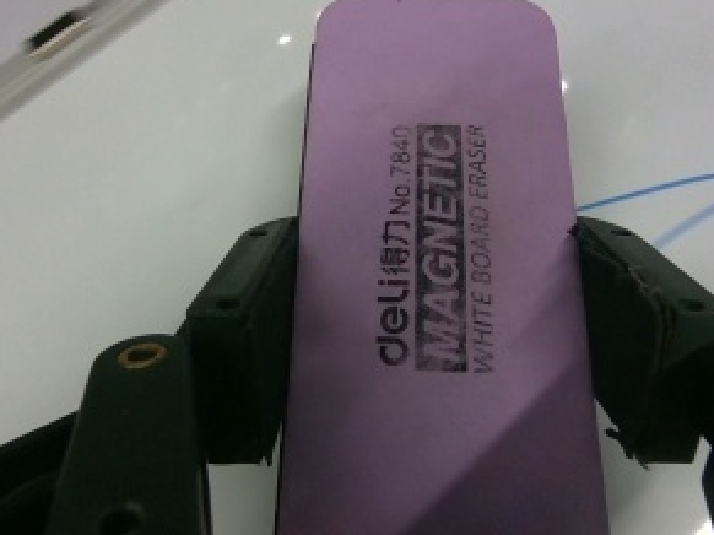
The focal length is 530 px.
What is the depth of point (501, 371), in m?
0.079
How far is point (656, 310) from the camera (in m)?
0.066
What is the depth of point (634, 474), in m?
0.107
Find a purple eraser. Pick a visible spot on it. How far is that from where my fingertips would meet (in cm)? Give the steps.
Where the fingertips would meet: at (428, 276), depth ≈ 11.4 cm
Purple eraser: at (442, 442), depth ≈ 7.6 cm
Ahead = object depth - fingertip depth = 7.6 - 11.4 = -3.8 cm
Right of the fingertips ≈ -0.1 cm
Down from the fingertips ≈ 2.1 cm
Distance = √(ahead² + right² + down²) = √((-3.8)² + (-0.1)² + 2.1²) = 4.3 cm
